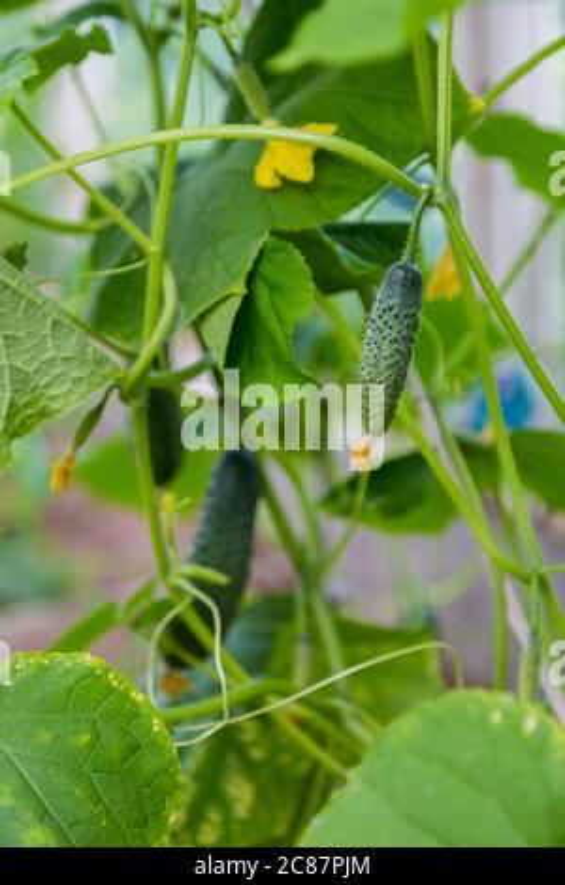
(1) Would the yellow flower at column 289, row 159 be more than 32cm from the camera in this shot? Answer yes or no.
Solution: yes
(2) What's the 3D distance the dark green cucumber at column 223, row 545 to the green leaf at column 253, row 211?
Solution: roughly 19cm
(3) Please tell me the depth of the spot at pixel column 208, row 556 as seen from the camera.
Solution: It's roughly 93cm from the lens.
